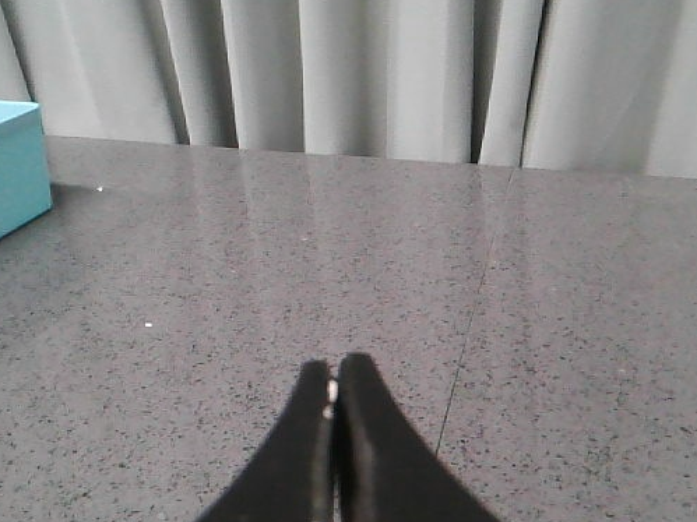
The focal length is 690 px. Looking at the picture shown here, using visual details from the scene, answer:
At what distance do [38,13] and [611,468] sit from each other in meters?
0.777

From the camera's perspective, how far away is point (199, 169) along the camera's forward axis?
74.4 centimetres

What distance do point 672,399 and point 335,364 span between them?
19.3 centimetres

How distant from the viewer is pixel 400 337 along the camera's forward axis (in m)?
0.461

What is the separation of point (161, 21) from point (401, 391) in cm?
55.6

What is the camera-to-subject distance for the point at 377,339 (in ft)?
1.504

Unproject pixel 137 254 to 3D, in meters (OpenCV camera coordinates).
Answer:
(-0.179, -0.005, 0.580)

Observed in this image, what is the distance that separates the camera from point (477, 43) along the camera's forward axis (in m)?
0.671

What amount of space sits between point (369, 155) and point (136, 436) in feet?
1.539

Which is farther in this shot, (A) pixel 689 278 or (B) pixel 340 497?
(A) pixel 689 278

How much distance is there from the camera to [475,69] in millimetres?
683

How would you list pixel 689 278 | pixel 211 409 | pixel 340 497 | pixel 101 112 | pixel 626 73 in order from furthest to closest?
pixel 101 112
pixel 626 73
pixel 689 278
pixel 211 409
pixel 340 497

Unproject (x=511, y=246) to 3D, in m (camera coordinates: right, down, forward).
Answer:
(0.132, -0.012, 0.562)

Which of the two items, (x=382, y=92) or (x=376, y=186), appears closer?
(x=376, y=186)

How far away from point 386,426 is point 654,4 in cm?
64.1

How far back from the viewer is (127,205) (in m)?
0.668

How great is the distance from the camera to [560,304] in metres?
0.485

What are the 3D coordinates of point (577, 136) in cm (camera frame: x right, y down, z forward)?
(22.4, -12.3, 67.6)

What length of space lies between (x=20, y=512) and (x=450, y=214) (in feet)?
1.334

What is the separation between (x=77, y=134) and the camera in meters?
0.868

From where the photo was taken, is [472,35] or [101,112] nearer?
[472,35]

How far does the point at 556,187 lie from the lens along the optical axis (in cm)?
65.4

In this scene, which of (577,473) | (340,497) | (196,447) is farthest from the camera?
(196,447)
